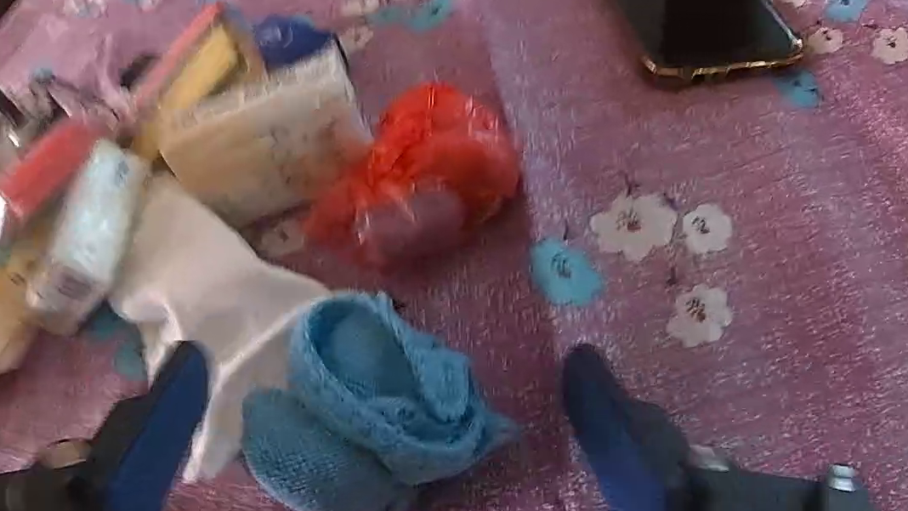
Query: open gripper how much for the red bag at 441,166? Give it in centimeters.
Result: 3.8 cm
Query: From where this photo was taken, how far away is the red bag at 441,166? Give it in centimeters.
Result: 14.6 cm
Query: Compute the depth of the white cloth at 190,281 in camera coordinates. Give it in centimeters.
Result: 14.5 cm
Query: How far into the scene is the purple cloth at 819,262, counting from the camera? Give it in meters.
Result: 0.118 m
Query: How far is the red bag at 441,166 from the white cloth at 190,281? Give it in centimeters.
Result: 8.0 cm
